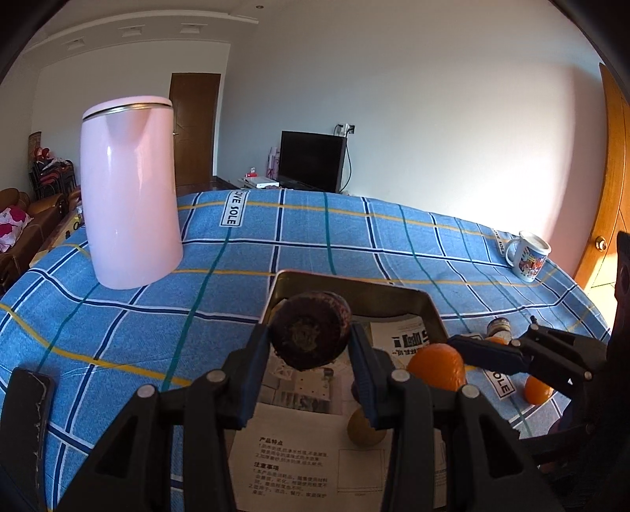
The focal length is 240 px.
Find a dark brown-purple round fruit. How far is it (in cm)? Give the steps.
Pixel: (309, 333)
Endpoints: (302, 293), (320, 366)
Span in the image = √((320 − 302)² + (366 − 293)²) = 75 px
True span ≈ 3.7 cm
Depth = focal length × true span / span in the image = 240 × 3.7 / 75 = 11.8 cm
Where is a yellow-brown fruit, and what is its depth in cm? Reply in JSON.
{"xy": [364, 431], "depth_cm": 12.1}
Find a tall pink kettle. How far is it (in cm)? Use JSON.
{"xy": [131, 193], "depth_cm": 19.5}
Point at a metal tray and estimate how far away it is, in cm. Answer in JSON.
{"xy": [354, 289], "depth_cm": 22.8}
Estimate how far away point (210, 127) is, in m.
3.479
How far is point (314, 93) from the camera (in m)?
1.719
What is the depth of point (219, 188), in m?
3.512
